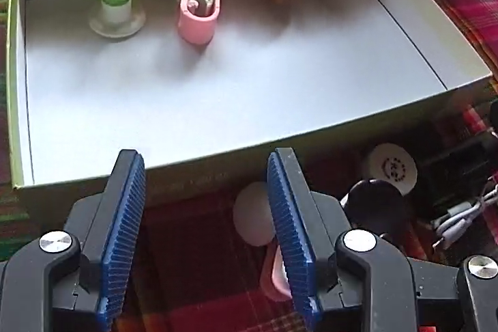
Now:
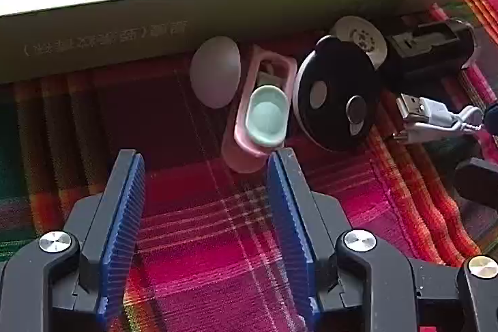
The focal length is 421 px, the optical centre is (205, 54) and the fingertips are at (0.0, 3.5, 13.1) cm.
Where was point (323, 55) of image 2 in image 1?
[356, 200]
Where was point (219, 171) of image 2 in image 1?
[257, 300]
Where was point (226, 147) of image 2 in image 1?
[264, 279]
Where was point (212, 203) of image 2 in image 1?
[250, 328]
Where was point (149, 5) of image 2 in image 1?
[195, 167]
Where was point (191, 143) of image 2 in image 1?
[233, 277]
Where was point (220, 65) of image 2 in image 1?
[261, 208]
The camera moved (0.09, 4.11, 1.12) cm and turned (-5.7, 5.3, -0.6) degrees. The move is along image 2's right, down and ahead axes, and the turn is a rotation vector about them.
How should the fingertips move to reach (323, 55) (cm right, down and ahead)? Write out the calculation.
In image 1: (356, 200)
Lens distortion: too large to triangulate
Estimated depth ≈ 14.5 cm
Right of the camera = (x - centre x) · depth / focal length = (323 - 205) · 14.5 / 421 = 4.1 cm
Down from the camera = (y - centre y) · depth / focal length = (55 - 54) · 14.5 / 421 = 0.0 cm
Offset = (right, down, depth) - fingertips = (4.1, 0.0, 14.5) - (0.0, 3.5, 13.1) = (4.1, -3.5, 1.4) cm
If I closed now, would that point be between the fingertips? no
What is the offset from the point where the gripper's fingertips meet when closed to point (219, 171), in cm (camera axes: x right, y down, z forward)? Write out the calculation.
In image 1: (257, 300)
Lens distortion: too large to triangulate
Estimated depth ≈ 14.4 cm
Right of the camera = (x - centre x) · depth / focal length = (219 - 205) · 14.4 / 421 = 0.5 cm
Down from the camera = (y - centre y) · depth / focal length = (171 - 54) · 14.4 / 421 = 4.0 cm
Offset = (right, down, depth) - fingertips = (0.5, 4.0, 14.4) - (0.0, 3.5, 13.1) = (0.5, 0.5, 1.3) cm
If I closed now, would that point be between the fingertips? maybe
